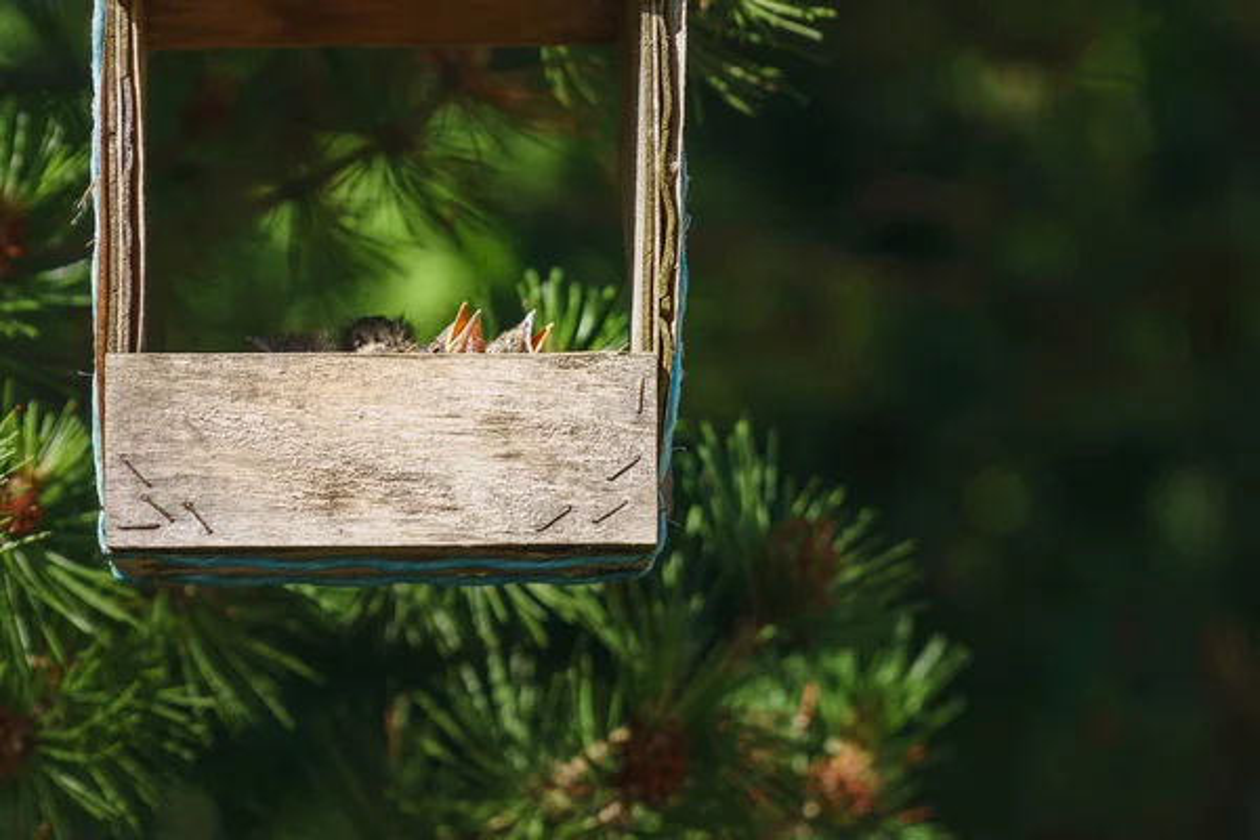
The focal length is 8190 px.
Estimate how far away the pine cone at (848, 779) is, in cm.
336.1
